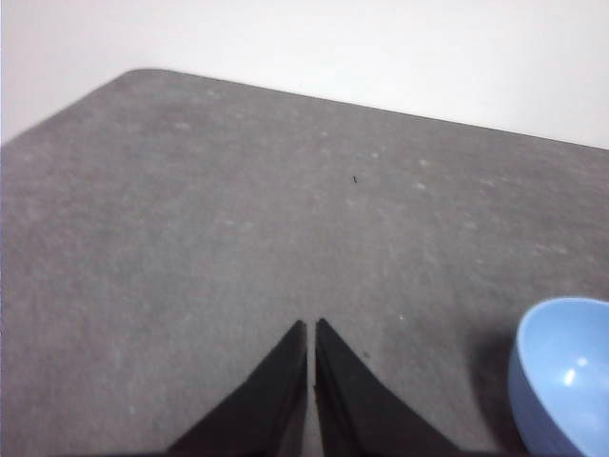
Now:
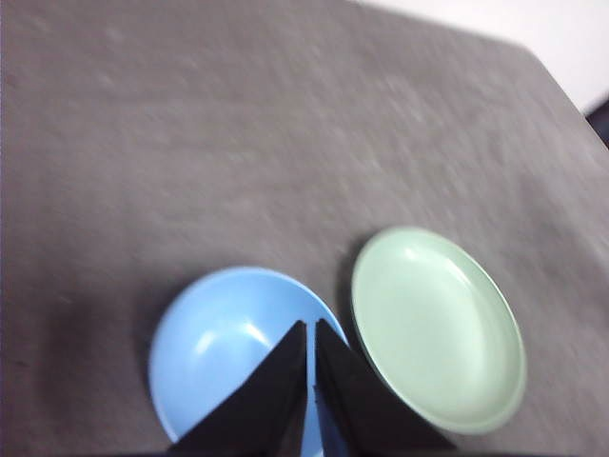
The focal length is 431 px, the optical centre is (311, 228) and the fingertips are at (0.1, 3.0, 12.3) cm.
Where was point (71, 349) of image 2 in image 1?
[409, 355]
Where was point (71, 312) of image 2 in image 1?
[408, 328]
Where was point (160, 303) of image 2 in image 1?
[488, 344]
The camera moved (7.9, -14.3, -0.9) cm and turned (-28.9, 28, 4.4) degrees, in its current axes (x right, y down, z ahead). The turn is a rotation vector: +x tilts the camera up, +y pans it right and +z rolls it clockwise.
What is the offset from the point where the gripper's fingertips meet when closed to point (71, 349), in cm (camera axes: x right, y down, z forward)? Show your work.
In image 1: (409, 355)
Lens distortion: small
With the camera's turn undone = (409, 355) rotated by (28.9, -28, -4.4) degrees = (190, 129)
Disparity in y = 129 - 349 = -220 px
Pixels from centre = 129 - 228 = -99 px
Depth = (focal length * move down - pixels from centre * move ahead) / disparity = (431 * (-14.3) - (-99) * (-0.9)) / (-220) = (-6163.3 - 89.1) / (-220) = -6252.4 / (-220) = 28.4 cm
Right of the camera = (x - centre x) * depth / focal length = (71 - 311) * 28.4 / 431 = -15.8 cm
Down from the camera = (y - centre y) * depth / focal length = (349 - 228) * 28.4 / 431 = 8.0 cm
Offset = (right, down, depth) - fingertips = (-15.8, 8.0, 28.4) - (0.1, 3.0, 12.3) = (-15.9, 5.0, 16.1) cm
Between the fingers? no
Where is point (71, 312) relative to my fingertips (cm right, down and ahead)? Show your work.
In image 1: (408, 328)
Lens distortion: small
With the camera's turn undone = (408, 328) rotated by (28.9, -28, -4.4) degrees = (187, 102)
Disparity in y = 102 - 312 = -210 px
Pixels from centre = 102 - 228 = -126 px
Depth = (focal length * move down - pixels from centre * move ahead) / disparity = (431 * (-14.3) - (-126) * (-0.9)) / (-210) = (-6163.3 - 113.4) / (-210) = -6276.7 / (-210) = 29.9 cm
Right of the camera ≈ -16.5 cm
Down from the camera ≈ 5.8 cm
Offset = (right, down, depth) - fingertips = (-16.5, 5.8, 29.9) - (0.1, 3.0, 12.3) = (-16.6, 2.8, 17.6) cm
Between the fingers? no
